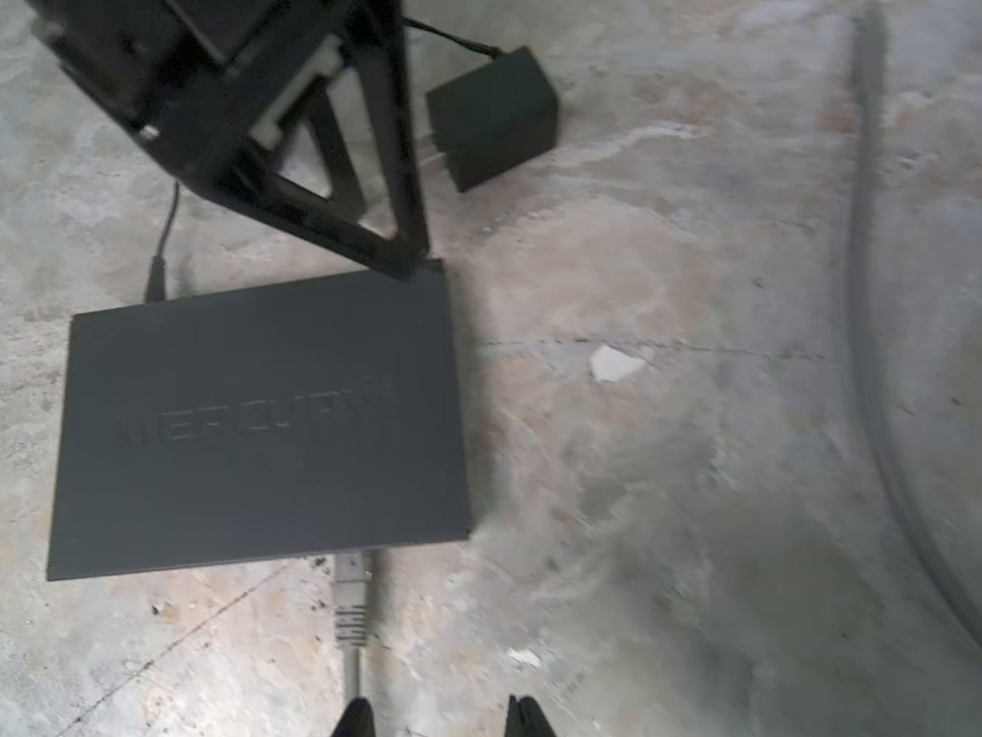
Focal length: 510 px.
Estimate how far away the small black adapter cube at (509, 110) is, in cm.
20.6
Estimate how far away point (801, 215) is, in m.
0.215
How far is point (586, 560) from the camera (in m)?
0.193
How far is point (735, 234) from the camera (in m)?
0.216
